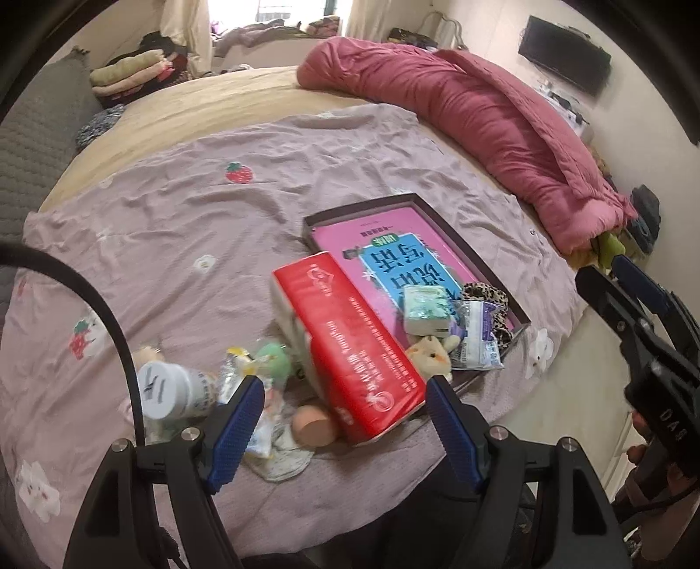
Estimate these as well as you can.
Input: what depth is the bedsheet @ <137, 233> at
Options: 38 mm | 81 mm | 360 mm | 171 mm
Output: 360 mm
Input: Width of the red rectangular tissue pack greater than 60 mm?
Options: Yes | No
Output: Yes
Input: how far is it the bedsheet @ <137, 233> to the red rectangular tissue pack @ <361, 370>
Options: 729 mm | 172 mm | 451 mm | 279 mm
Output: 451 mm
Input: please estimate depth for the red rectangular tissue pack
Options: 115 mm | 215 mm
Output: 215 mm
